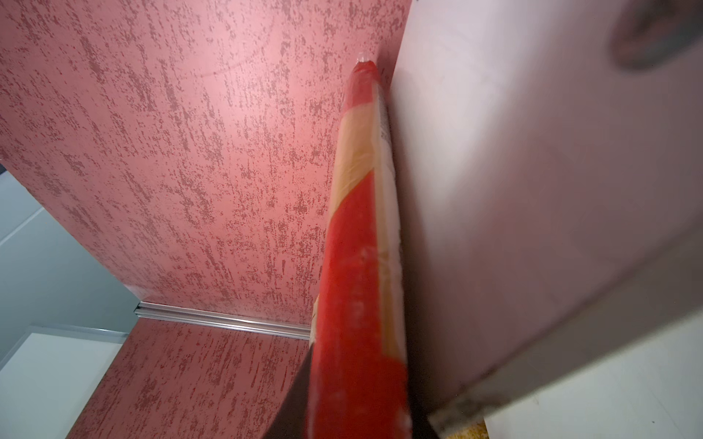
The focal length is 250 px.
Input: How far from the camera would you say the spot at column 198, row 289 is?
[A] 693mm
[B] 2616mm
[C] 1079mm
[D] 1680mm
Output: [A] 693mm
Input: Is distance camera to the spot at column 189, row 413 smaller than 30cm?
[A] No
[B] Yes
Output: [A] No
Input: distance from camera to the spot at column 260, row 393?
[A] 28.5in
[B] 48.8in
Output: [A] 28.5in
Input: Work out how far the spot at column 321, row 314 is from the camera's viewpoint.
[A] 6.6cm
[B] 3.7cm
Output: [A] 6.6cm
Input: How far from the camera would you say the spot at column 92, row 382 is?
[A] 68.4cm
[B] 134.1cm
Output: [A] 68.4cm
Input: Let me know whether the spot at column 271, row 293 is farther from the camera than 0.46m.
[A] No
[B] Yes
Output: [B] Yes
